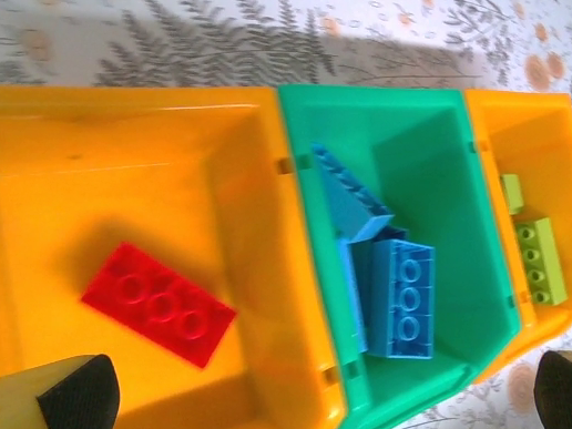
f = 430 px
Operator: Which sideways direction is away from the green container seen at 404,142 for the gripper, left or right?
Options: left | right
Robot: left
Operator: in this photo, which way does the green container seen at 404,142 have to slide to end up at the dark red lego seen at 134,289: right or left?
Options: left | right
Robot: left
Operator: quick one: gripper goes right, does it move away from the blue brick seen at 400,332?
Options: No | Yes
Robot: No
Operator: In the image, should the dark red lego seen at 134,289 move up or down to reach the green container seen at 404,142?
Options: down | up
Robot: up
Operator: For moving the blue brick seen at 400,332 to the green container seen at 404,142, state the direction in the image: up or down.
Options: down | up
Robot: up
